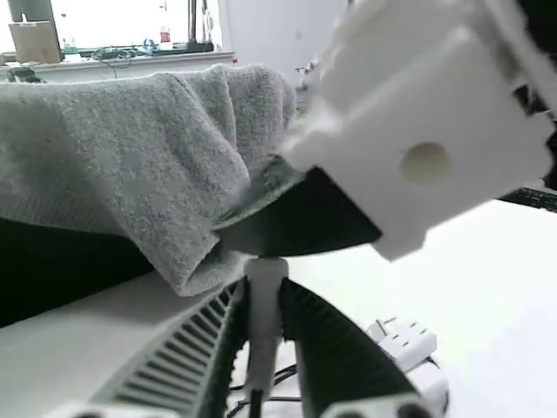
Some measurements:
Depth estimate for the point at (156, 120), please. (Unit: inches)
The depth is 14.5 inches.
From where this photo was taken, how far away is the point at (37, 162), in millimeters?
357 millimeters, roughly.
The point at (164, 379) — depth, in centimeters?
It's roughly 8.4 centimeters from the lens.
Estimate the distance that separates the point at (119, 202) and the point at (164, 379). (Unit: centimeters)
Somewhere around 30.1 centimeters.
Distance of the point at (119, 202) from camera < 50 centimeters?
Yes.
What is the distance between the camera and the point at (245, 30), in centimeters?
About 273.5 centimeters.
